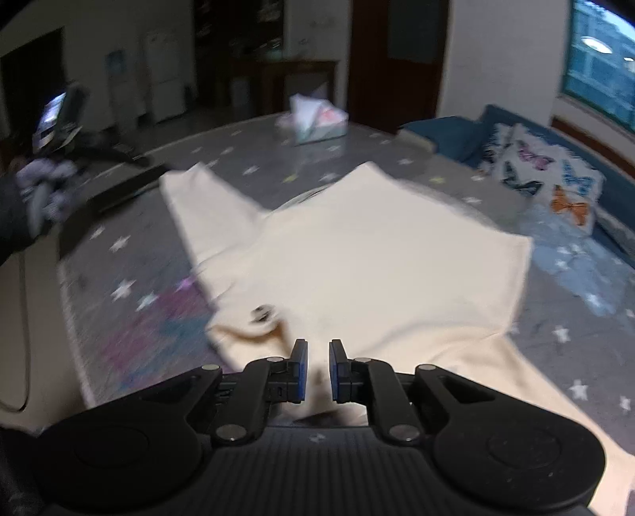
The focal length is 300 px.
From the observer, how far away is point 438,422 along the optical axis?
62mm

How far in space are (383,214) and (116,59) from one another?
472.4cm

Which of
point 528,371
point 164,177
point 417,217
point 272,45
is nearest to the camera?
point 528,371

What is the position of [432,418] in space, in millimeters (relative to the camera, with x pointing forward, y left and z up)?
(66, -30, -37)

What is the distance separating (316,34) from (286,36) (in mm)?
415

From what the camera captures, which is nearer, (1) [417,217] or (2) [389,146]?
(1) [417,217]

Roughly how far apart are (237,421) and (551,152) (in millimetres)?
1722

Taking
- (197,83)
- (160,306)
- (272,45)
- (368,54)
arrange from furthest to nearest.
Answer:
1. (197,83)
2. (272,45)
3. (368,54)
4. (160,306)

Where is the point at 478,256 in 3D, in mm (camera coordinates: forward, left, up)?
(308, -189, 22)

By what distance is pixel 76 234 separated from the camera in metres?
0.32

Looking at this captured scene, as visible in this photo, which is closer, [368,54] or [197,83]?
[368,54]

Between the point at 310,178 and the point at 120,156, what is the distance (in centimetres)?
27.9

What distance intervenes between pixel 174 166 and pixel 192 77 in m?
4.61

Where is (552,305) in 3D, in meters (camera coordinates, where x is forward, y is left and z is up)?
(0.259, -0.273, -0.036)

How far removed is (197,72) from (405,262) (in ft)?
16.59

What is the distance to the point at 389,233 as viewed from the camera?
1.081ft

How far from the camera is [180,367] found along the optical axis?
0.655 feet

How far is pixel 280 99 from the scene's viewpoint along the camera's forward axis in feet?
9.12

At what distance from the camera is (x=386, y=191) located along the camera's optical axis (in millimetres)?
402

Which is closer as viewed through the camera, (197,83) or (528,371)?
(528,371)

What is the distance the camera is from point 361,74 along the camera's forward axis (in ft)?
6.87

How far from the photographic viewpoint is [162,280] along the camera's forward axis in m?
0.26

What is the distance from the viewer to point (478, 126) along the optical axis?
1420mm
